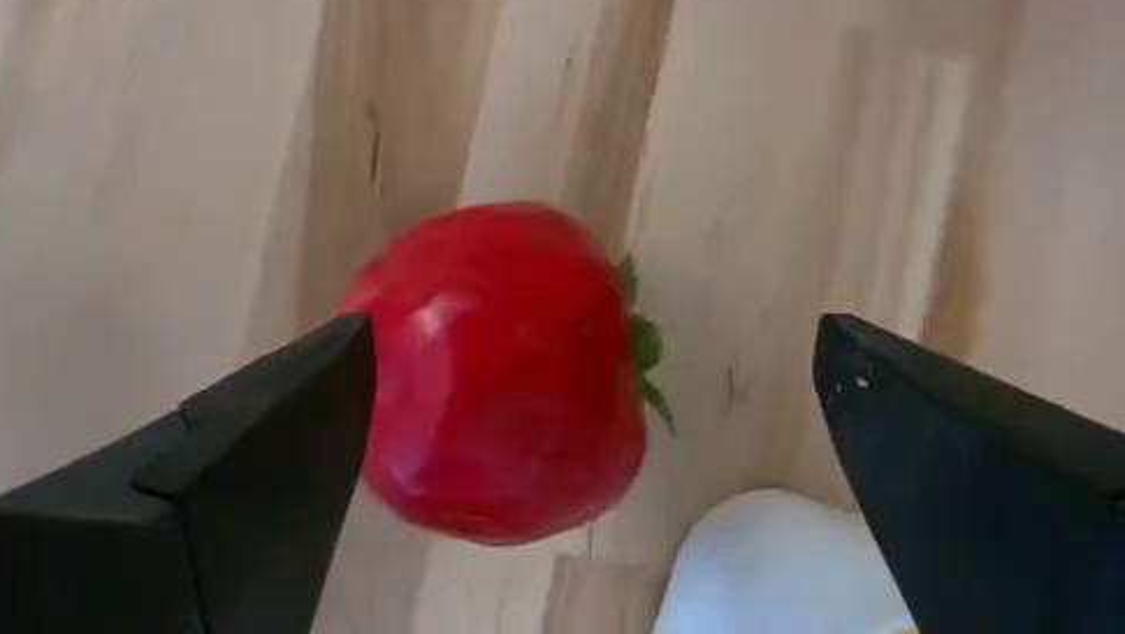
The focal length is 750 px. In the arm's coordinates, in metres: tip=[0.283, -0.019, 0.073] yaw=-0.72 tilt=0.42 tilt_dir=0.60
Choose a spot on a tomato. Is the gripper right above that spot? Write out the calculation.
Tomato: at (492, 296)
Spot straight below the gripper: (579, 338)
Error right in the image ≈ -0.016 m
Error up in the image ≈ 0.007 m
Image right, in the arm's axes = (cos(yaw), sin(yaw)) = (cos(-0.72), sin(-0.72)) = (0.752, -0.659)
Image up, in the arm's axes = (-sin(yaw), cos(yaw)) = (0.659, 0.752)
Move = error right · image right + error up · image up = -0.016 · (0.752, -0.659) + 0.007 · (0.659, 0.752) = (-0.007, 0.016) m
Goal = tip + move = (0.283, -0.019) + (-0.007, 0.016) = (0.276, -0.003) m
Distance to move = √((-0.007)² + 0.016²) = 0.017 m
Lined up (within 0.02 m)? 0.017 < 0.02, so yes
